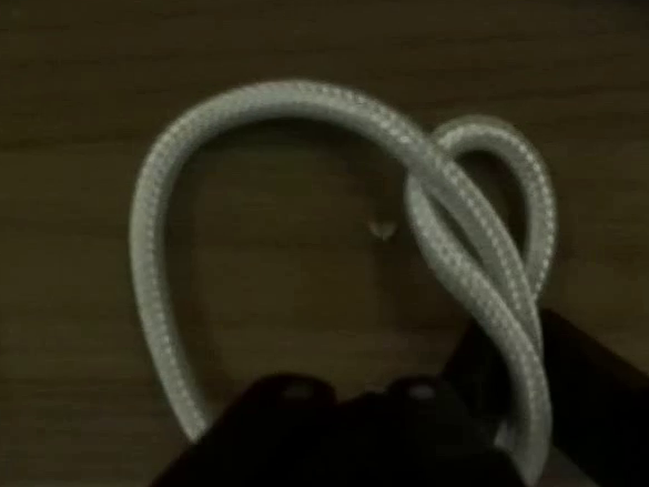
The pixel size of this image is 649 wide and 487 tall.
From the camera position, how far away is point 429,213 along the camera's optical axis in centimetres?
15.4

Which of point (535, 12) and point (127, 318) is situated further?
point (127, 318)

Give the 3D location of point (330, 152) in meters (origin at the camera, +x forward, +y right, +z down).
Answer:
(0.159, 0.001, -0.018)

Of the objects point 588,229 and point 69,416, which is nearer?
point 588,229

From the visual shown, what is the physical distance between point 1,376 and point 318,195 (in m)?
0.080

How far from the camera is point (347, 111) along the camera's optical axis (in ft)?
0.497

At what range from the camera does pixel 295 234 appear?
165 millimetres

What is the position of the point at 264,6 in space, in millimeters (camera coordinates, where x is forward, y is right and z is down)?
(152, -11, -44)

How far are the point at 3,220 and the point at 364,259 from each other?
7.3 cm

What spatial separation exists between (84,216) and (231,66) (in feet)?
0.141

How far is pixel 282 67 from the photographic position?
0.509 ft

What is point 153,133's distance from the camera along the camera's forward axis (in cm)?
16.0

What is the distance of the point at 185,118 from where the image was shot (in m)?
0.156

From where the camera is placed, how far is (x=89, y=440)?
0.183 metres

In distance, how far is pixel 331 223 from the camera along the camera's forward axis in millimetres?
164

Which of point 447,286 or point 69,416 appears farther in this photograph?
point 69,416

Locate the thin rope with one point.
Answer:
[277, 100]

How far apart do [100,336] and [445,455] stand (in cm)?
9.5
